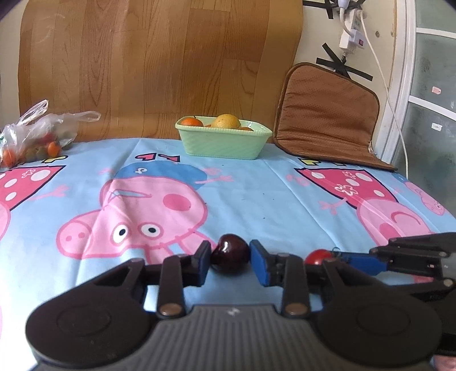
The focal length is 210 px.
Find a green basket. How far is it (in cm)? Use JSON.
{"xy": [208, 142], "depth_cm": 34.4}
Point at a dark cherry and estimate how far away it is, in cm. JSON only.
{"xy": [230, 256], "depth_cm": 14.3}
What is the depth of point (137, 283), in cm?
7.6
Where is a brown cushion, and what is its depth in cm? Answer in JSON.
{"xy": [327, 116], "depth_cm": 53.1}
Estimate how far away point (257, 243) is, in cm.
14.7
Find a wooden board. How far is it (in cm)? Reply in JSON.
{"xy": [148, 63], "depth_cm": 38.1}
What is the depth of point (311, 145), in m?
0.527
